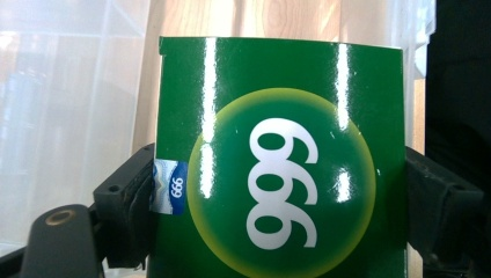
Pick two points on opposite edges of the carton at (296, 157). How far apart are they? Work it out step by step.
Actual size ≈ 7.4 cm
Edge pixels: (155, 156), (404, 158)
Apparent size = sqrt((404 - 155)^2 + (158 - 156)^2) = 249 px
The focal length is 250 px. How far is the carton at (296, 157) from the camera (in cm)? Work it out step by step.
Depth = focal length * actual size / apparent size = 250 * 7.4 / 249 = 7.4 cm
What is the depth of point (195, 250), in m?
0.07
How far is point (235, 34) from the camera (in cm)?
22.3
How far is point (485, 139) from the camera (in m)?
0.22
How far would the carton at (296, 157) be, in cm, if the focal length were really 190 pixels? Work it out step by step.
Depth = focal length * actual size / apparent size = 190 * 7.4 / 249 = 5.6 cm
